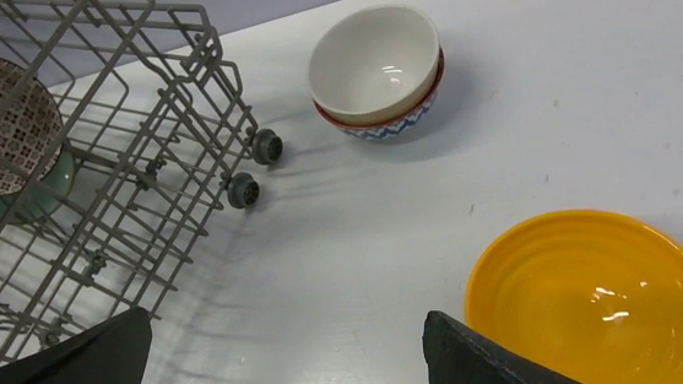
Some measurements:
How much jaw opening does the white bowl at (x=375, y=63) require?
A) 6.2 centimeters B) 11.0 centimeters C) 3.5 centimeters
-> B) 11.0 centimeters
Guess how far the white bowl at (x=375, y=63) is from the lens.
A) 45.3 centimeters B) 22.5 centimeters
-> A) 45.3 centimeters
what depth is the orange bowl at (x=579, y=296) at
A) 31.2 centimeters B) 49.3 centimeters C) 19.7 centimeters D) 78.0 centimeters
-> A) 31.2 centimeters
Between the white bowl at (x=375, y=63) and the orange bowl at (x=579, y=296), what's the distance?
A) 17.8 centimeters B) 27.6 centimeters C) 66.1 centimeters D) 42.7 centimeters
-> B) 27.6 centimeters
